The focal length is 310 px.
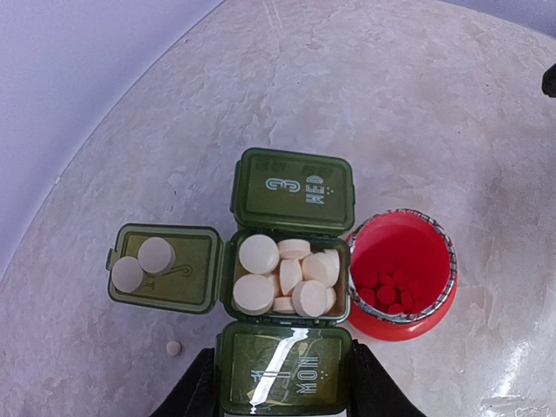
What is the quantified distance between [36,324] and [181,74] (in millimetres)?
365

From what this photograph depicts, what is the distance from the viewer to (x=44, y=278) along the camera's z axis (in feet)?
0.93

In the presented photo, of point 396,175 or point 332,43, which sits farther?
point 332,43

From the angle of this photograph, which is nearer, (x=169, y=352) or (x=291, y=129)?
(x=169, y=352)

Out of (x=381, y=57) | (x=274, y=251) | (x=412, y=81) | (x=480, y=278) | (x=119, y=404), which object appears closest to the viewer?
(x=274, y=251)

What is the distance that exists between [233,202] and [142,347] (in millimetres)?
192

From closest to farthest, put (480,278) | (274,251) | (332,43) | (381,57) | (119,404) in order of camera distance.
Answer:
1. (274,251)
2. (480,278)
3. (119,404)
4. (381,57)
5. (332,43)

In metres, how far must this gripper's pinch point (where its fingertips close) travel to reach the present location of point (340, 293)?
0.03

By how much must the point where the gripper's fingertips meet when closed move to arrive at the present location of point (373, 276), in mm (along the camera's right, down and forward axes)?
(35, -24, 20)

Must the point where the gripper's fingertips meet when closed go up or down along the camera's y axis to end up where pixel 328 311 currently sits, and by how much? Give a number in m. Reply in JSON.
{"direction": "up", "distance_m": 0.019}

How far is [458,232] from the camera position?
19.4cm

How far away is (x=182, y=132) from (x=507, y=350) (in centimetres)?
35.1

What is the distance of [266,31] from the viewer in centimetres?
36.6

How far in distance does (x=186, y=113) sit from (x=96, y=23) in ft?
0.73

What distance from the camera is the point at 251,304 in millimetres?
86

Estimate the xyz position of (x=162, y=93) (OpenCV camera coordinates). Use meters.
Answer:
(-0.152, -0.151, 0.363)

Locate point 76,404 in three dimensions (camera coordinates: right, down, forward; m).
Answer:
(-0.192, 0.186, 0.206)

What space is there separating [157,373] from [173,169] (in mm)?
190

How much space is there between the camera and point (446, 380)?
0.506 ft

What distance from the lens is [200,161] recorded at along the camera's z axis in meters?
0.29

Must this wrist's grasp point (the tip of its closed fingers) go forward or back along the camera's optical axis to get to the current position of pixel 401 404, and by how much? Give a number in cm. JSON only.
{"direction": "back", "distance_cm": 3.6}

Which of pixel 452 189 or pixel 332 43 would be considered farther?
pixel 332 43

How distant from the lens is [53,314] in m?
0.26

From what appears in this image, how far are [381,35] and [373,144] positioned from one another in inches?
6.66

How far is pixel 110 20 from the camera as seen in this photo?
34.5 cm

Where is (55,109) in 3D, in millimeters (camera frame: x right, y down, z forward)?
(-317, -140, 339)

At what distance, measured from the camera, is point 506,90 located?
0.23 metres
